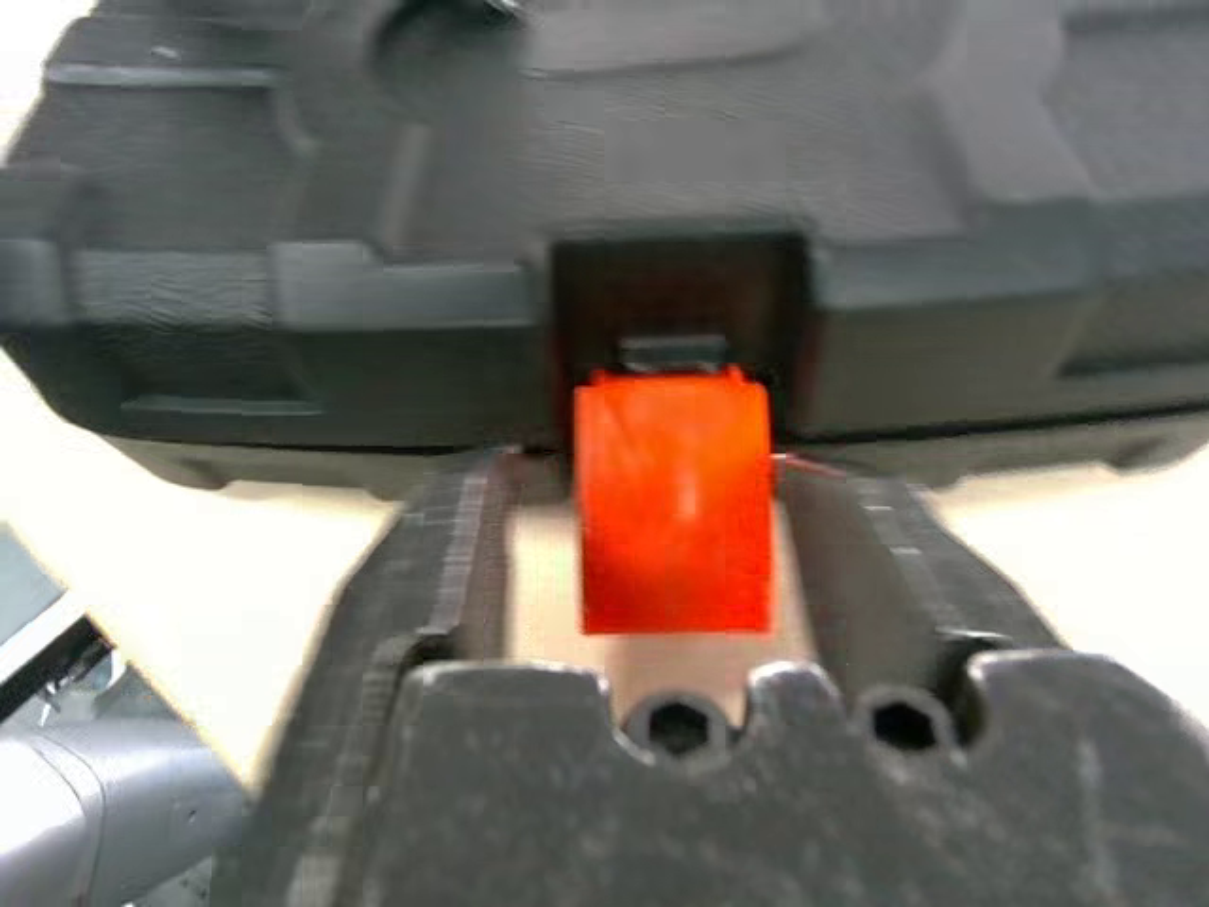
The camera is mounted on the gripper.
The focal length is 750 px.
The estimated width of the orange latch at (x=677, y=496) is 0.027 m.
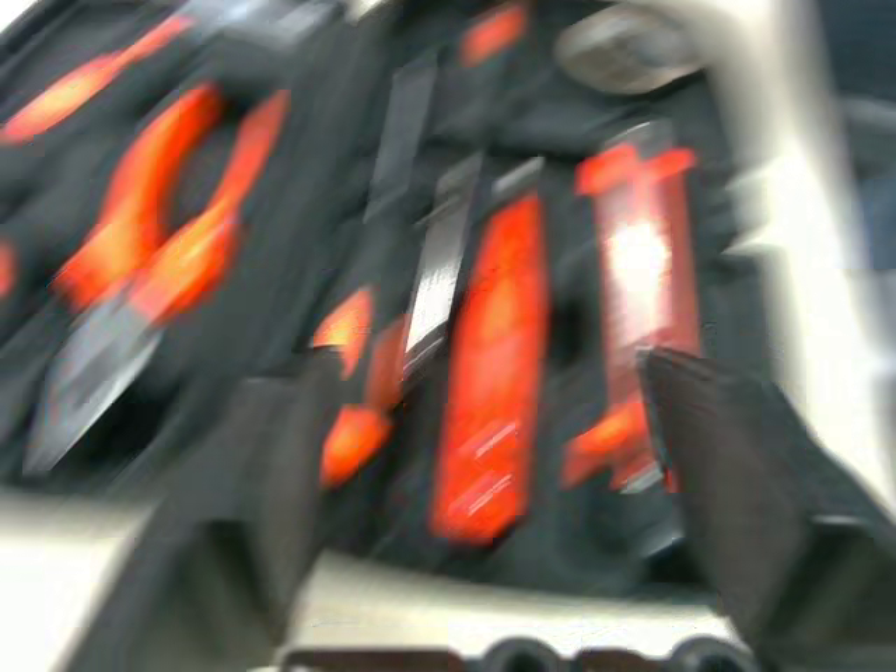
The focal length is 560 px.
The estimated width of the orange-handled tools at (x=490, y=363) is 0.025 m.
